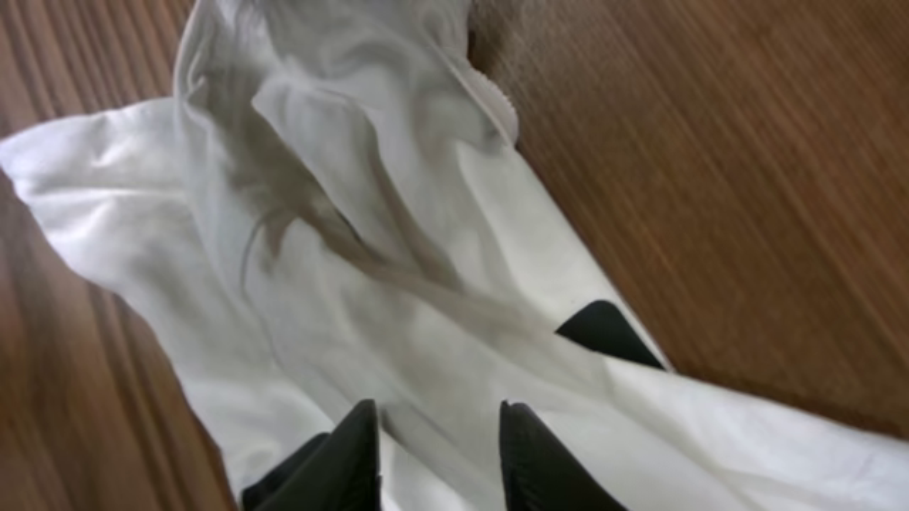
Compared with the fingertips, the white cloth at [307, 210] sits off to the side by 4.6 cm to the left.
The gripper's remaining advance to be level with the white cloth at [307, 210] is 6.6 cm.
